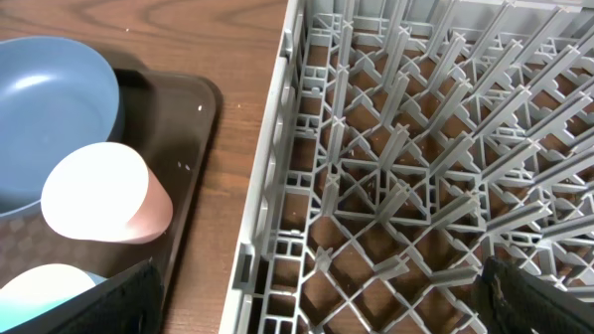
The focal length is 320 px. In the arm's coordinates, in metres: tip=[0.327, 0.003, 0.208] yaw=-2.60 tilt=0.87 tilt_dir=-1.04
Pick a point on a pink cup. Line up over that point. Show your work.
Pink cup: at (106, 204)
Where the gripper would land: (312, 308)
Gap right in the image ≈ -0.153 m
Gap up in the image ≈ 0.066 m
Image right, in the arm's axes = (cos(yaw), sin(yaw)) = (cos(-2.60), sin(-2.60)) = (-0.857, -0.516)
Image up, in the arm's axes = (-sin(yaw), cos(yaw)) = (0.516, -0.857)
Move = gap right · image right + gap up · image up = -0.153 · (-0.857, -0.516) + 0.066 · (0.516, -0.857) = (0.165, 0.022) m
Target = tip + move = (0.327, 0.003) + (0.165, 0.022) = (0.492, 0.025) m
Length of the move = √(0.165² + 0.022²) = 0.166 m
Lined up already (within 0.02 m)? 0.166 ≥ 0.02, so no
